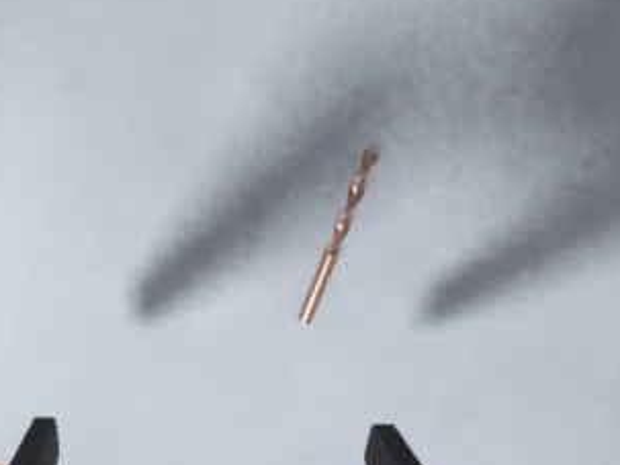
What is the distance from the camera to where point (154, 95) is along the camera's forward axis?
145mm

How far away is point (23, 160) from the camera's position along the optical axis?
0.142 metres

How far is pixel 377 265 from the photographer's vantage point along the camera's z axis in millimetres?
177

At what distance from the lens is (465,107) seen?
0.545 ft

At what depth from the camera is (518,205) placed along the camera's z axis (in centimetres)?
18.0

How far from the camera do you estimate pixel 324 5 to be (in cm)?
14.9

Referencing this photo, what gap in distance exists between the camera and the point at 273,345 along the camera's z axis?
0.589 feet
